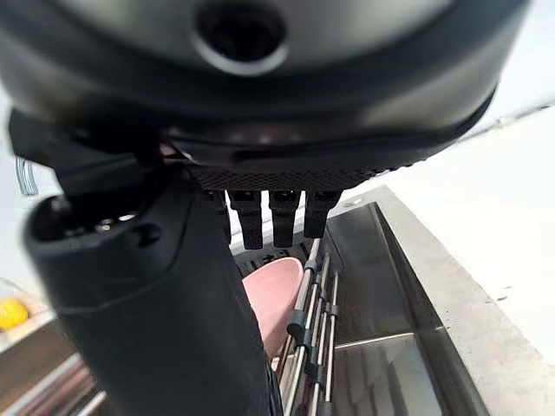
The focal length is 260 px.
The surface at 182,99 closer than 2 centimetres to the lens?
a: Yes
b: No
Answer: b: No
The surface at 167,216 closer than 7.5 centimetres to the lens?
a: No
b: Yes
Answer: b: Yes
The surface at 290,106 closer than 2 centimetres to the lens?
a: No
b: Yes
Answer: a: No
The surface at 63,268 closer than 2.9 centimetres to the lens?
a: Yes
b: No
Answer: b: No
The surface at 512,337 closer than 6.5 centimetres to the lens?
a: Yes
b: No
Answer: b: No
The surface at 479,322 closer than 5.5 centimetres to the lens?
a: No
b: Yes
Answer: a: No
depth of the surface at 368,52
a: 7 centimetres
b: 4 centimetres
Answer: b: 4 centimetres
